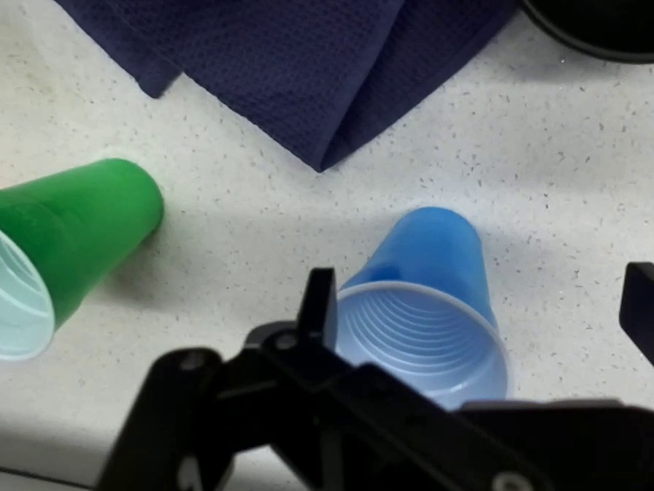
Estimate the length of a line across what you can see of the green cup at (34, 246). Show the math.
Real span: about 8.0 cm
Edges: (20, 185), (55, 331)
Span in pixels = sqrt((55 - 20)^2 + (331 - 185)^2) = 150 px
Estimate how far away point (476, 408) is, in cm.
10.1
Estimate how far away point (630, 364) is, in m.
0.345
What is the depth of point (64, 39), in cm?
33.4
